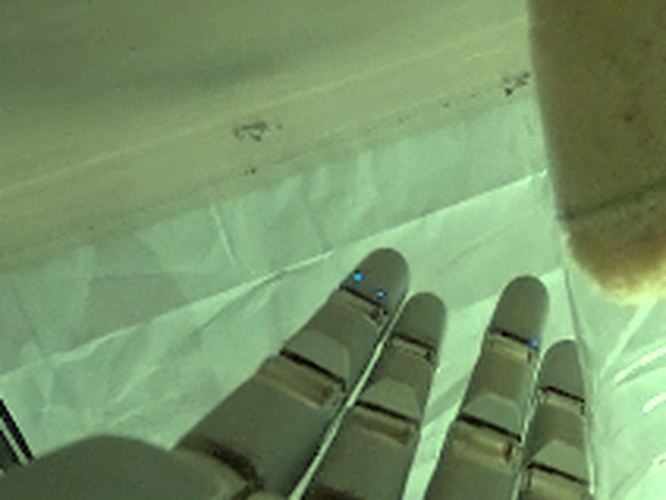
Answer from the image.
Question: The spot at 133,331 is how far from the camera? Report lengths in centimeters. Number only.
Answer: 80.1

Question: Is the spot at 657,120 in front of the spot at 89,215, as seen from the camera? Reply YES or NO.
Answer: YES.

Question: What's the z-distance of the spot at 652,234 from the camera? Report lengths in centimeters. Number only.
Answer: 10.1

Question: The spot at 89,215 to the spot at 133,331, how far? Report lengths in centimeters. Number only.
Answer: 37.4

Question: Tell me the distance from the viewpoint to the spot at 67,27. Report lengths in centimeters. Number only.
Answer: 12.4

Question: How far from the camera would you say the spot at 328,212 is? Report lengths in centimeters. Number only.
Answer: 77.7

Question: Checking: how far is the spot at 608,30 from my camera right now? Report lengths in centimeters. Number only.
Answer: 10.2

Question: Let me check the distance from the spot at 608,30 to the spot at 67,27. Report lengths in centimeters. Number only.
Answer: 8.1

